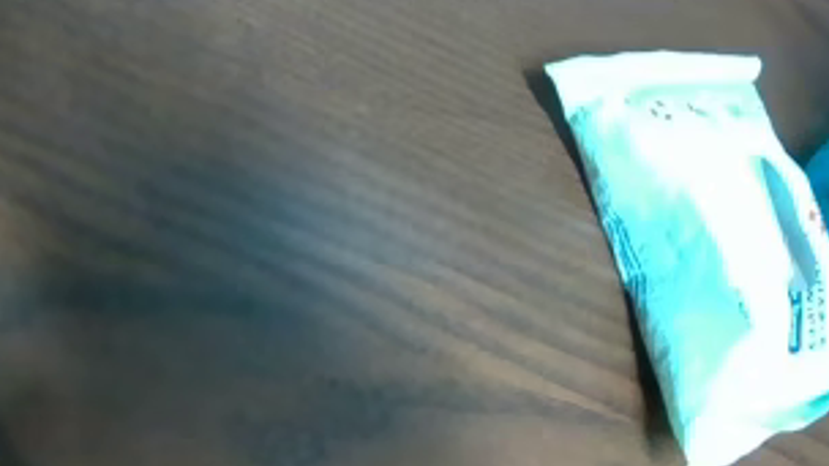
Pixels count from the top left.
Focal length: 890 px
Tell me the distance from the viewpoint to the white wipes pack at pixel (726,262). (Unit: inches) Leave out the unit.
9
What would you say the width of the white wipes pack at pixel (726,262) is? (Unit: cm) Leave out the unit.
6
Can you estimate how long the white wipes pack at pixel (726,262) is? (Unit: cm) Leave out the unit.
11
